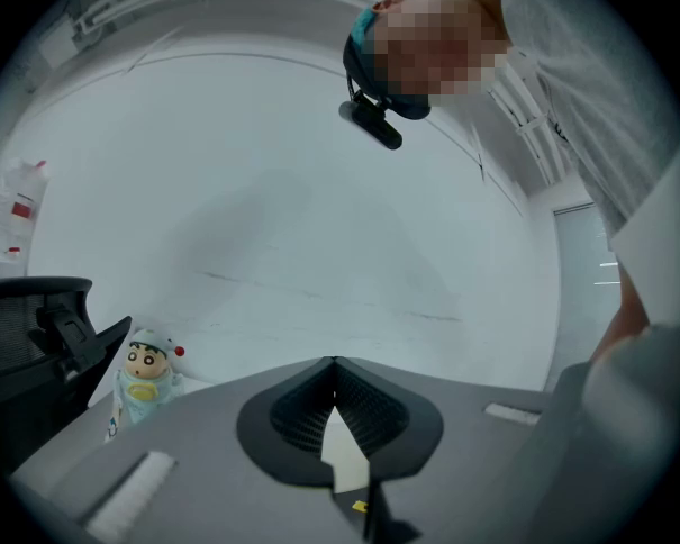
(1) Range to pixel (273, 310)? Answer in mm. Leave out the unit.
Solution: 428
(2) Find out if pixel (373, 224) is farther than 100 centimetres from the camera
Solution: Nope
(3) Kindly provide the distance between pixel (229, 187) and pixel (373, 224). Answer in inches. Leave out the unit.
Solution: 17.7
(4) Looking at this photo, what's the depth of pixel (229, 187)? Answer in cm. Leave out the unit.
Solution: 38.6
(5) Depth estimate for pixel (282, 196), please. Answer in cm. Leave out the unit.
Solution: 44.1
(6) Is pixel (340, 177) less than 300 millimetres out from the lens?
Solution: Nope
